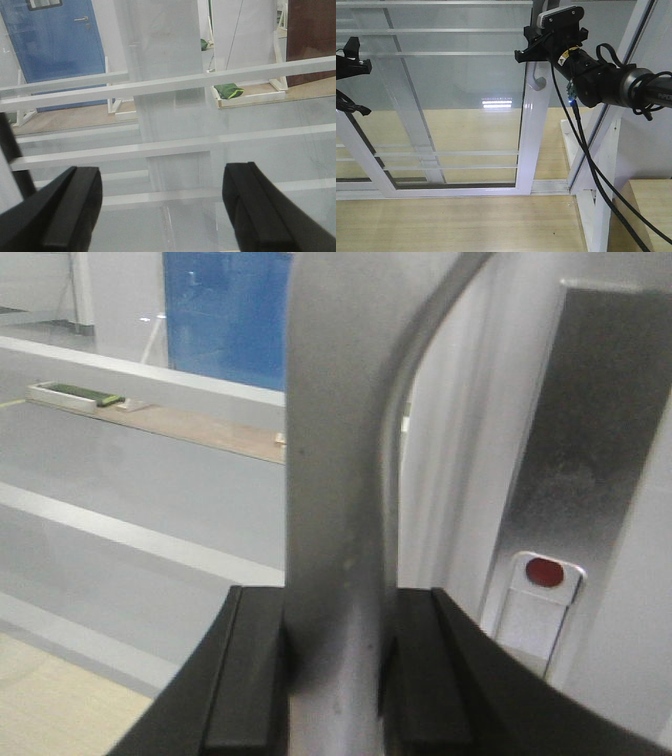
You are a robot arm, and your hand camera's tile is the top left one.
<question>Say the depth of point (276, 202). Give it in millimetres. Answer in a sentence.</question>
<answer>From the lens, point (276, 202) is about 89 millimetres away.</answer>
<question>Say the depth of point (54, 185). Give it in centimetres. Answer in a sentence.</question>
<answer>Point (54, 185) appears at a camera distance of 10.0 centimetres.</answer>
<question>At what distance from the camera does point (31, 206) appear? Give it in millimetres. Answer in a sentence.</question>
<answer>The distance between the lens and point (31, 206) is 84 millimetres.</answer>
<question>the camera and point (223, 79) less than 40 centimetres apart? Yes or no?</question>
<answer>yes</answer>
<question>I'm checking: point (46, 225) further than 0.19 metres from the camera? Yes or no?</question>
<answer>no</answer>
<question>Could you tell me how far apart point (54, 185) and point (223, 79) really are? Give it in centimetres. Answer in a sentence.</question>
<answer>Point (54, 185) and point (223, 79) sit about 22.6 centimetres from each other.</answer>
